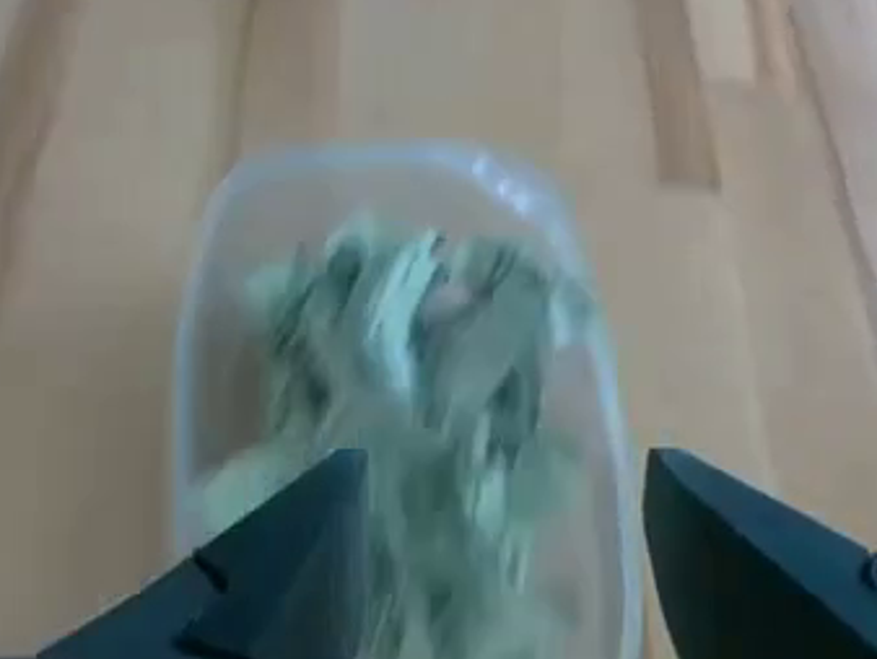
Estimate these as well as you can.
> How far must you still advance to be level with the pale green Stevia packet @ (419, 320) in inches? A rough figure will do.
~3 inches.
